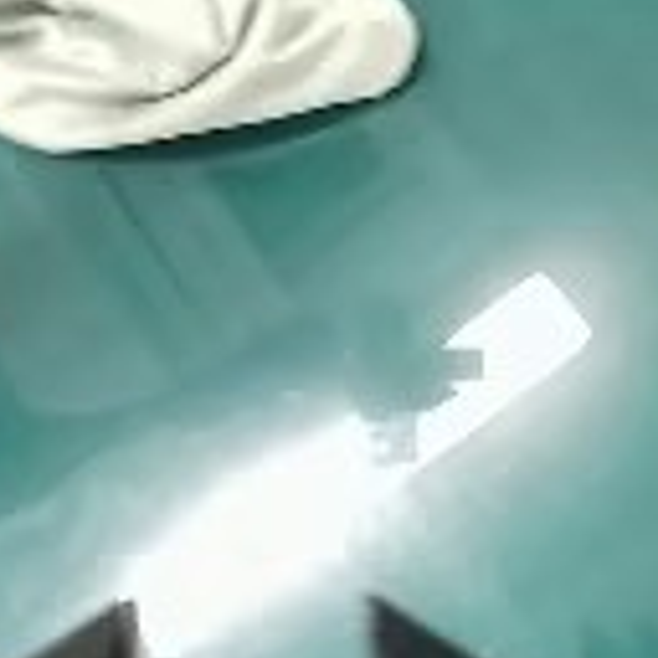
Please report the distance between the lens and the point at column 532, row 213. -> 0.502m.
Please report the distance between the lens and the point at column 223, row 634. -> 0.499m.
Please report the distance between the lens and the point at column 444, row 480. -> 0.488m.
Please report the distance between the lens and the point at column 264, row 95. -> 0.516m.
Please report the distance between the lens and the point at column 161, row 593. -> 0.511m.
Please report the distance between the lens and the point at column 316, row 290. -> 0.521m.
